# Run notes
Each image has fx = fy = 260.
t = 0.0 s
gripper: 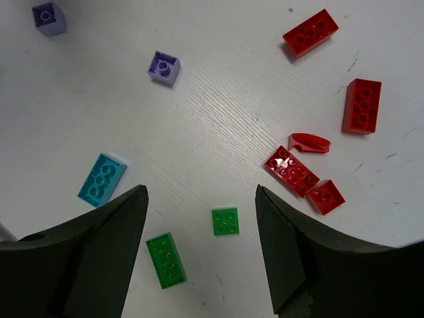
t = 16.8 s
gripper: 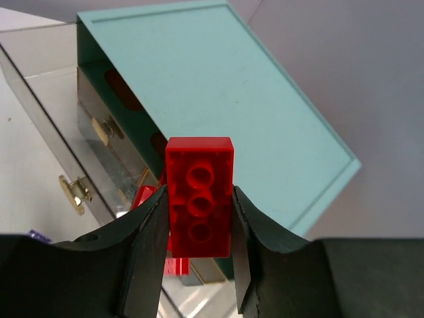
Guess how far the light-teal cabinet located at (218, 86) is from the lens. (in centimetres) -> 31.1
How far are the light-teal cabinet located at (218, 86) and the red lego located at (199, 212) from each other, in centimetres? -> 21.6
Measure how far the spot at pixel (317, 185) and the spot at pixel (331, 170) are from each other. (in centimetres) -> 3.8
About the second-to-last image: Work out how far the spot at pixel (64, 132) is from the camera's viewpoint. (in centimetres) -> 35.7
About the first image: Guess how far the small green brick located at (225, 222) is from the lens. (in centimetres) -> 31.8
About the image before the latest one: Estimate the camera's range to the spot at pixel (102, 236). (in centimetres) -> 8.9
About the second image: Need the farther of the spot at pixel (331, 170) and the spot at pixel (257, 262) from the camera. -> spot at pixel (331, 170)
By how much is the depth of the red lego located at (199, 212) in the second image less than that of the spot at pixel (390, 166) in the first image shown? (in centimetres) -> 19.9
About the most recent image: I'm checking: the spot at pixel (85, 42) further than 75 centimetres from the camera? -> no
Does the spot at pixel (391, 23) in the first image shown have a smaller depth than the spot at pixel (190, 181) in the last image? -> no
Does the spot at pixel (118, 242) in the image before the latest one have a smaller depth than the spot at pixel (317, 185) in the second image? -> yes
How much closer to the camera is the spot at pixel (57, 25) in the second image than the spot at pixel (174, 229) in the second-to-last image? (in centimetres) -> 6.6
